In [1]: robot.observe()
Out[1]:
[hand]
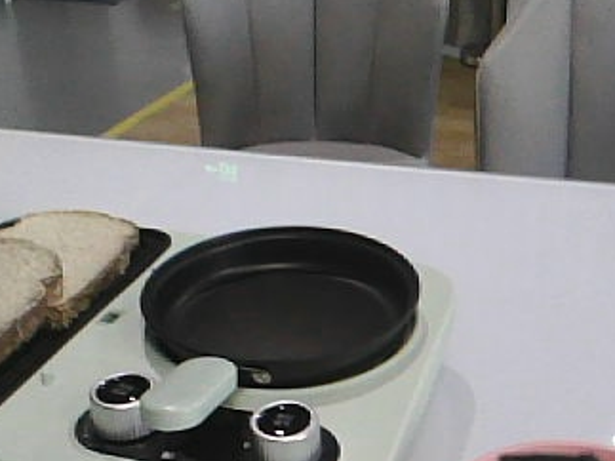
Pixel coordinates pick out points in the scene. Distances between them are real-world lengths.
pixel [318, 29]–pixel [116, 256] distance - 128.0 centimetres
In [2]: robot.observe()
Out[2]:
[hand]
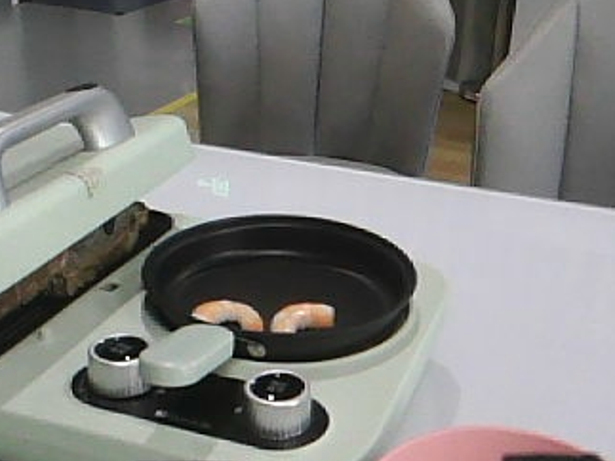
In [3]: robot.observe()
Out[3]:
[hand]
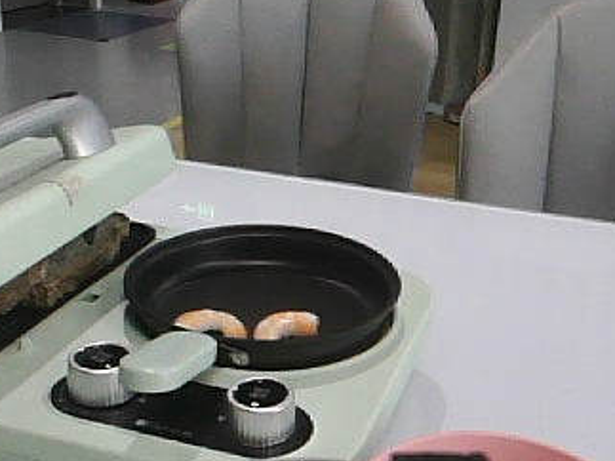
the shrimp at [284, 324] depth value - 53.5 centimetres
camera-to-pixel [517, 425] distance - 56.4 centimetres
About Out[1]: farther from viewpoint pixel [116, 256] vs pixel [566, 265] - pixel [566, 265]
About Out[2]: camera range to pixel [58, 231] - 50.2 centimetres
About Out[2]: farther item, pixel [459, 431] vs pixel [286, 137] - pixel [286, 137]
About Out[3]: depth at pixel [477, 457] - 10.9 centimetres
